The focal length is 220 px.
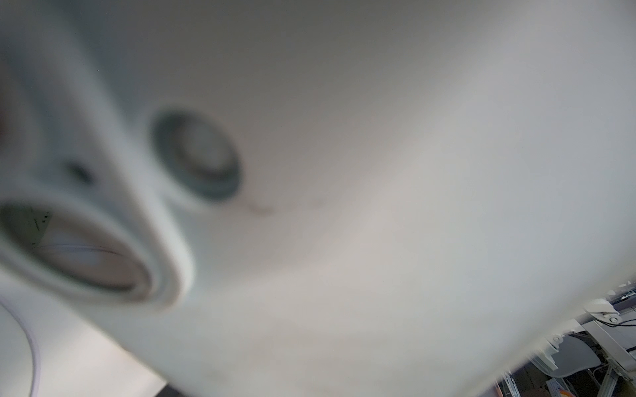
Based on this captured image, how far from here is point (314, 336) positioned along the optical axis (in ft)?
0.345

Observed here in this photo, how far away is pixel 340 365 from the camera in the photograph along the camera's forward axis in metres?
0.113

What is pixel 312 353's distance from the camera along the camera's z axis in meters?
0.111
